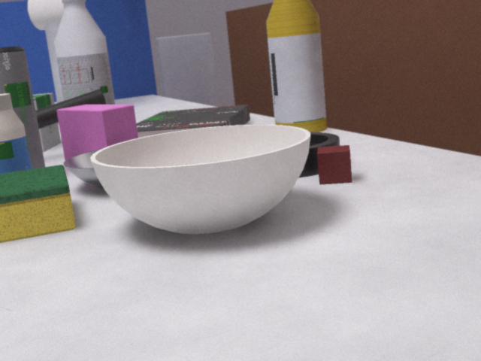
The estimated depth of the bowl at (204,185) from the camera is 14in.
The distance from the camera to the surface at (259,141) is 19in.
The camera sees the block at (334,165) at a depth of 20in.
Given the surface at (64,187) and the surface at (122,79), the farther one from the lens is the surface at (122,79).
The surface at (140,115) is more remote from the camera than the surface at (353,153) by 20in.
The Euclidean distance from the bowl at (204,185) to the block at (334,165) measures 7in.
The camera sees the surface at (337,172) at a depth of 20in.
